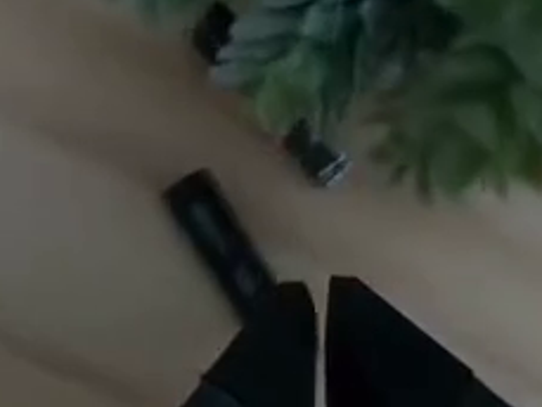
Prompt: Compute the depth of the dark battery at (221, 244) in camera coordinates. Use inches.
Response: It's about 5.9 inches away.

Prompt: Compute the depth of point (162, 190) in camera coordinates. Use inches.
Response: It's about 5.9 inches away.

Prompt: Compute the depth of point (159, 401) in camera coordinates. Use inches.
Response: It's about 5.7 inches away.

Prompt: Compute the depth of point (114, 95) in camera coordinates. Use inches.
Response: It's about 5.9 inches away.

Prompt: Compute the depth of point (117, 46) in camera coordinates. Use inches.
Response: It's about 6.0 inches away.

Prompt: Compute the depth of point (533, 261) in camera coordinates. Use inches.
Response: It's about 6.9 inches away.

